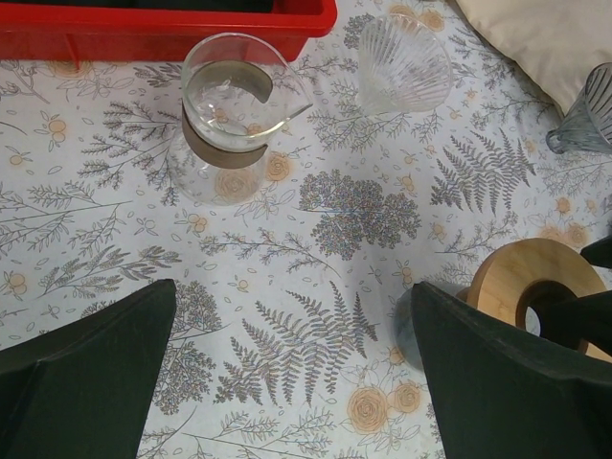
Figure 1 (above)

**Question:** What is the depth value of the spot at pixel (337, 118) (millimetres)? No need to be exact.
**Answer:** It's roughly 427 millimeters from the lens.

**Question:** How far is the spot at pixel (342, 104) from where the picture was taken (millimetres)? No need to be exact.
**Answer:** It's 432 millimeters away.

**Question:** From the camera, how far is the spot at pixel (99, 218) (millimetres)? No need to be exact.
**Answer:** 337 millimeters, roughly.

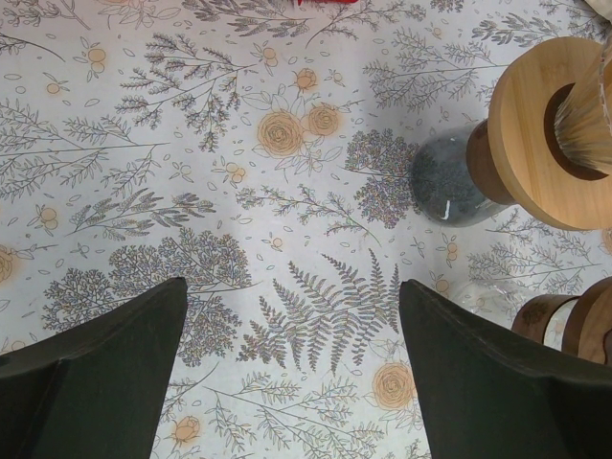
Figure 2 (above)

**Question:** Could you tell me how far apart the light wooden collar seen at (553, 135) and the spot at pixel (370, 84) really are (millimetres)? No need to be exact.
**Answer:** Around 177 millimeters, point to point.

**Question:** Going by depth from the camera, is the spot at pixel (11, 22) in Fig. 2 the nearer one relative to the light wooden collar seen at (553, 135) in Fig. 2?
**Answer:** nope

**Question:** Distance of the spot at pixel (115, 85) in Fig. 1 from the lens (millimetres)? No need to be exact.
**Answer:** 365 millimeters or so.

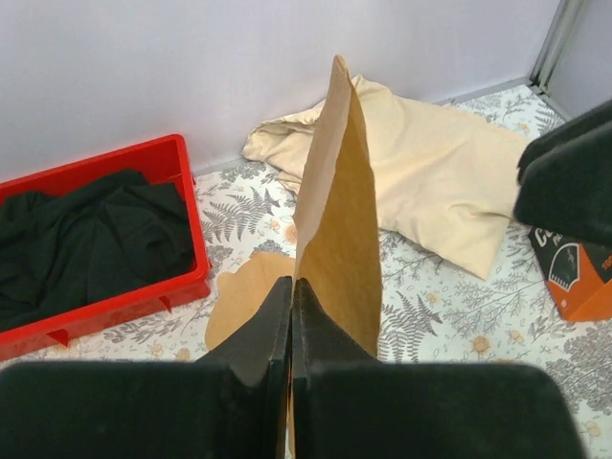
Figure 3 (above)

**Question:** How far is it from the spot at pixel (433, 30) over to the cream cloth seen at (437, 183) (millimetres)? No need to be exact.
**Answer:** I get 278 millimeters.

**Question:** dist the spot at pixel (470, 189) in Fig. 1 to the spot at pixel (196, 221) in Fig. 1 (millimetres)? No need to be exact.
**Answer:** My estimate is 297 millimeters.

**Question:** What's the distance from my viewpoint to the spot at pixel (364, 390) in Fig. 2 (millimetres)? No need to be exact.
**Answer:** Depth: 348 millimeters.

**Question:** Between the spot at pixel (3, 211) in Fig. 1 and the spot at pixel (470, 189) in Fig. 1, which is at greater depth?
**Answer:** The spot at pixel (470, 189) in Fig. 1 is farther.

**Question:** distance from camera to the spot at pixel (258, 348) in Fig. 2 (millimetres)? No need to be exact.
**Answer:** Estimated at 330 millimeters.

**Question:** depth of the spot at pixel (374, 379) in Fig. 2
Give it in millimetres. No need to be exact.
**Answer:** About 351 millimeters from the camera.

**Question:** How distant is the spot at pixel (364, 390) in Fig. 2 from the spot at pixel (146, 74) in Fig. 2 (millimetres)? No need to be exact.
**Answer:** Approximately 317 millimeters.

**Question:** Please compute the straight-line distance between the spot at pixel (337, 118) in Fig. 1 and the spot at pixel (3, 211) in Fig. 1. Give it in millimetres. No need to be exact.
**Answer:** I'd say 308 millimeters.

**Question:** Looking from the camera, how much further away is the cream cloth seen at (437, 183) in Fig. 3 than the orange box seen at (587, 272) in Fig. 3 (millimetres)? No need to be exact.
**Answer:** Close to 127 millimeters.

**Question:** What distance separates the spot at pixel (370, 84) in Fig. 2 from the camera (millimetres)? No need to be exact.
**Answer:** Its depth is about 377 millimeters.

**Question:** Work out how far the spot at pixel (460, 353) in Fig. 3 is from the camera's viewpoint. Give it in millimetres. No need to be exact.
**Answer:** Around 498 millimeters.

